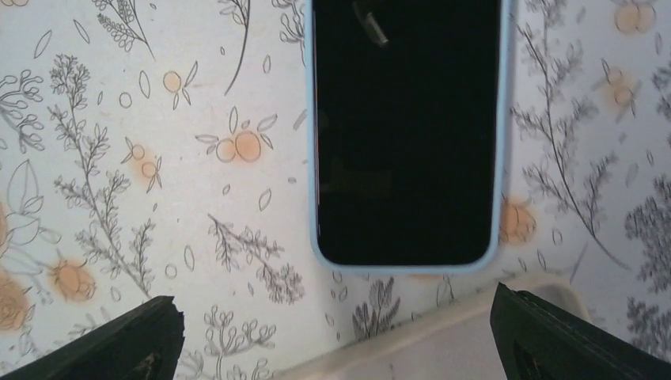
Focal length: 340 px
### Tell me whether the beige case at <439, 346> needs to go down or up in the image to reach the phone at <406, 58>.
up

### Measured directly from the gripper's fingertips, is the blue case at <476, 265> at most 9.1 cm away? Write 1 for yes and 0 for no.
1

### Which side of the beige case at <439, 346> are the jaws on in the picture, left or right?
left

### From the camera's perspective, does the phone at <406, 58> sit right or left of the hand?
right

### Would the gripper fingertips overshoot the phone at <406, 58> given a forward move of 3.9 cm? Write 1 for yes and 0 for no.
0

